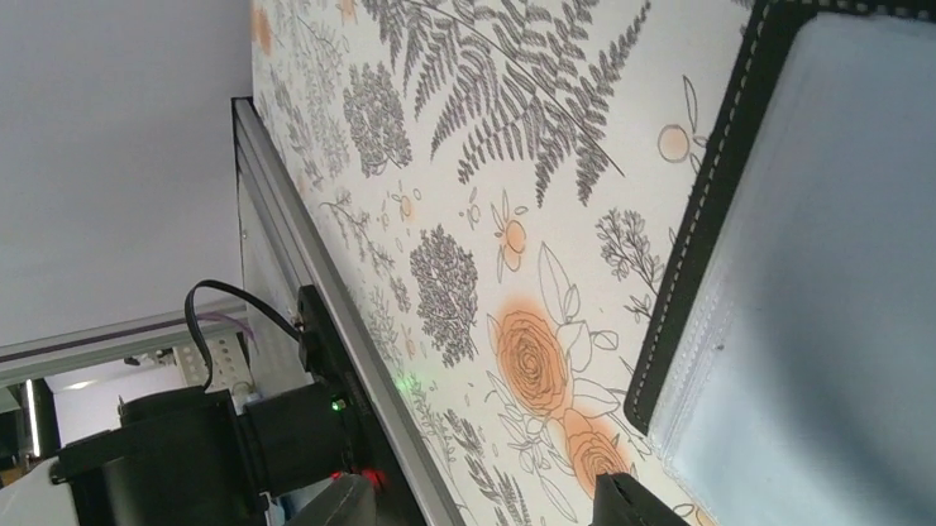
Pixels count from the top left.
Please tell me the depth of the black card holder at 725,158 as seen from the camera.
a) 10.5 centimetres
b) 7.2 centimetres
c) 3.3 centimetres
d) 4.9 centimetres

a

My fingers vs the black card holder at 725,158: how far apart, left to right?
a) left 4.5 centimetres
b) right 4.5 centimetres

b

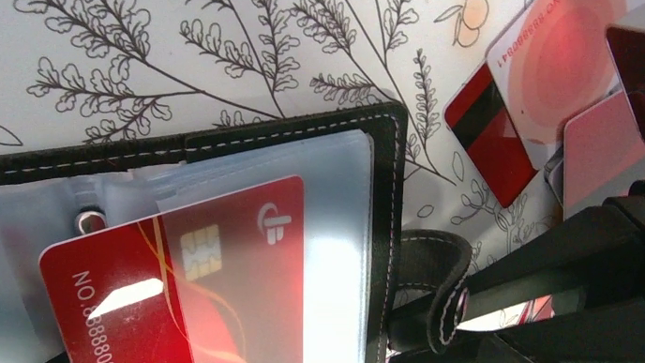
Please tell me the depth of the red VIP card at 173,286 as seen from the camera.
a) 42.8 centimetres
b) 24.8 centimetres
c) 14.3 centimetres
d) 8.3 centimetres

d

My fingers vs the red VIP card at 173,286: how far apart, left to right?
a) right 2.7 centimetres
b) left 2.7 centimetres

b

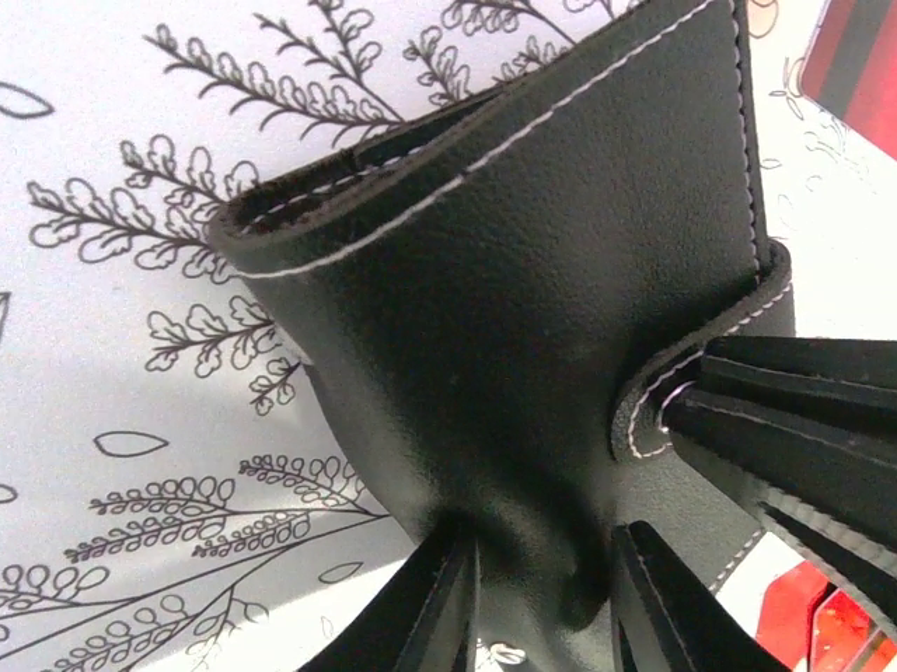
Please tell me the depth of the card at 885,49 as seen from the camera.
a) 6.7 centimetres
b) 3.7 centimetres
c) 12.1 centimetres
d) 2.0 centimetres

c

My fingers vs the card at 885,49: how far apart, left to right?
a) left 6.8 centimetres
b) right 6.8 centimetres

b

